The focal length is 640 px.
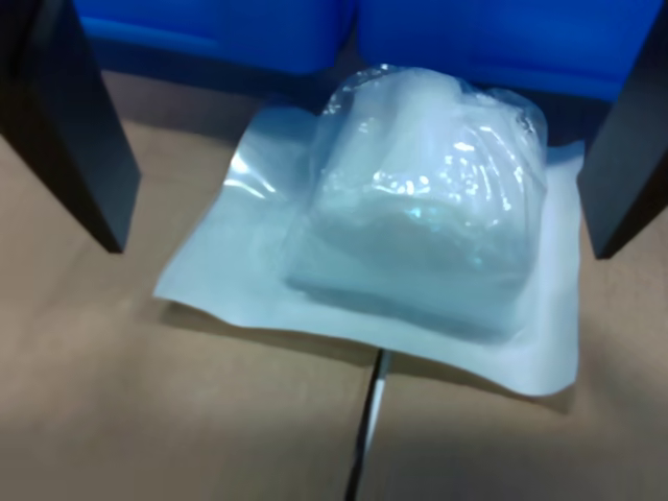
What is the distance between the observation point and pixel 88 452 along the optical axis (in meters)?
0.119

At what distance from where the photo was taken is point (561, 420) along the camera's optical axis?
0.407 feet

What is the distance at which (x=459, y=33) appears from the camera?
15.6 cm

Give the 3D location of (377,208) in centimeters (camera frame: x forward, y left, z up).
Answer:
(12.2, -0.8, 0.8)

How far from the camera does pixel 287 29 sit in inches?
6.30

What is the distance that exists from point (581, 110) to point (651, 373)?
0.264 feet

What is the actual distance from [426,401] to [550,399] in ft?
0.079

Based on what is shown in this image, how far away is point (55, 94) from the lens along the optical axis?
91 millimetres

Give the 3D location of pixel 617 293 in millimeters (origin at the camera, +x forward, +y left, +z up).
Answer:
(143, -62, -10)

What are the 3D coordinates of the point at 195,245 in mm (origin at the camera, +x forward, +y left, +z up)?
(147, 32, 1)

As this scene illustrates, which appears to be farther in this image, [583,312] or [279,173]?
[279,173]

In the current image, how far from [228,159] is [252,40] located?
0.031 meters

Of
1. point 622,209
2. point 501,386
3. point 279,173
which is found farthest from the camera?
point 279,173

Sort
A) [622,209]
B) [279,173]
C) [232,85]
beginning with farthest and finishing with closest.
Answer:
[232,85], [279,173], [622,209]

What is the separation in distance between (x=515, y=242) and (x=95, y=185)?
7.6cm

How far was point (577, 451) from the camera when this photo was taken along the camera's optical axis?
0.394 ft

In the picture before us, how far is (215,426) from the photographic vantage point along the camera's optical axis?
0.123 metres

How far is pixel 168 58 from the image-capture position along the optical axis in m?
0.198

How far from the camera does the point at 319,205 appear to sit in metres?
0.129

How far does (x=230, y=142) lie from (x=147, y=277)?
0.048 m

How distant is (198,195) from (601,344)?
9.9cm

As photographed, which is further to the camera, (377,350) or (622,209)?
(377,350)

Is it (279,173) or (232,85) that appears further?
(232,85)
